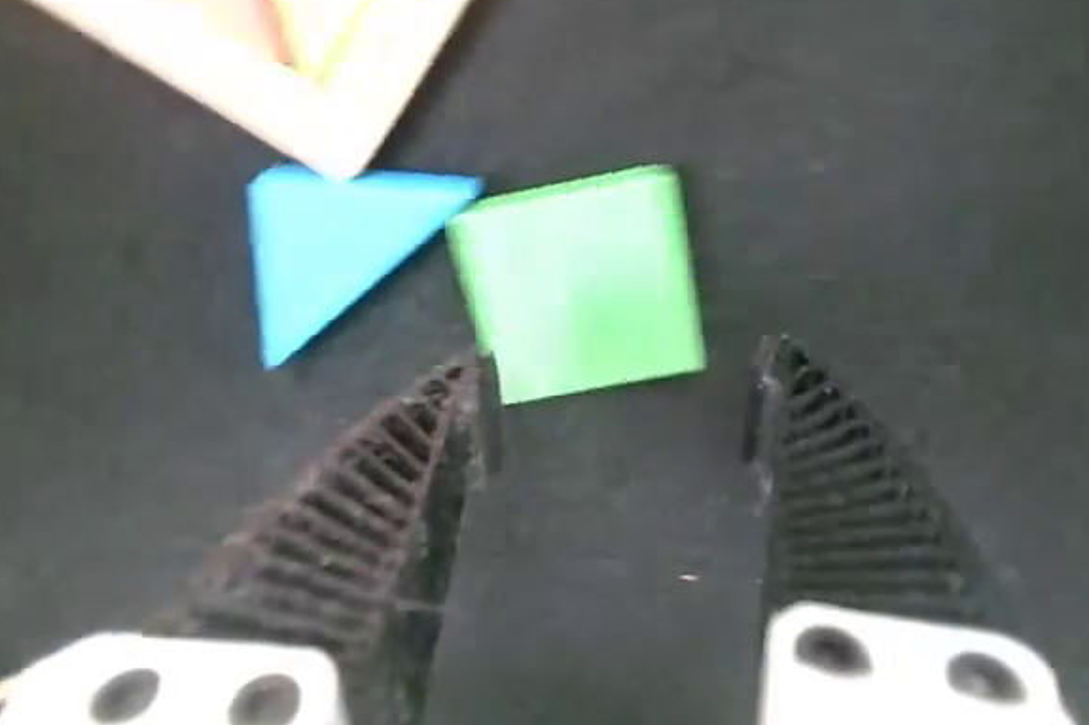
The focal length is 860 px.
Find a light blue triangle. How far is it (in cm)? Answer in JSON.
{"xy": [330, 252], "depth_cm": 13.7}
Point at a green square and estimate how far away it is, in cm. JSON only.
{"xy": [576, 281], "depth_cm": 14.1}
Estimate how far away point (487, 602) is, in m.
0.173
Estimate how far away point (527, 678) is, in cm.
18.0
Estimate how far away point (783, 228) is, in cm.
14.8
